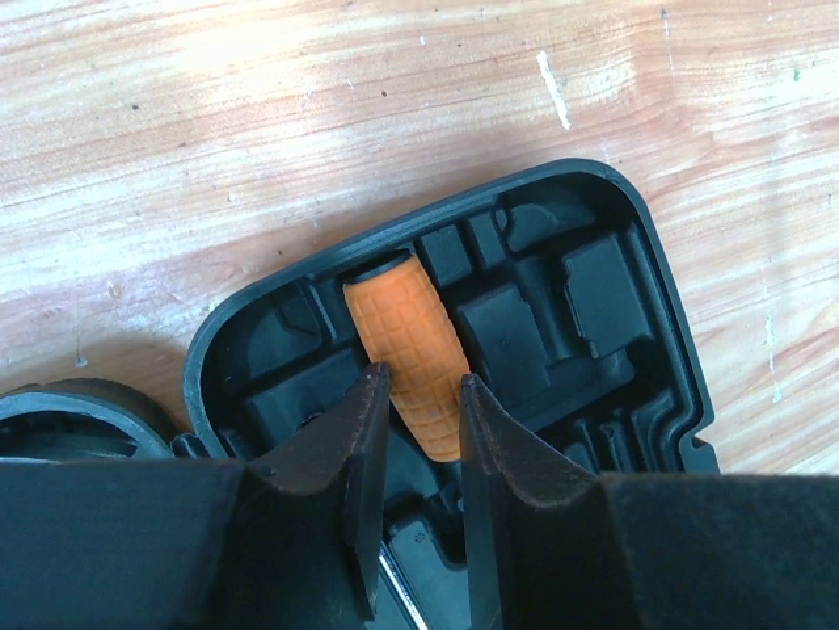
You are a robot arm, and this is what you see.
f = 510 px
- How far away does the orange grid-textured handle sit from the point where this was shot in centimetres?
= 14.1
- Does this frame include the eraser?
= nope
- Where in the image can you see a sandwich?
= no sandwich in view
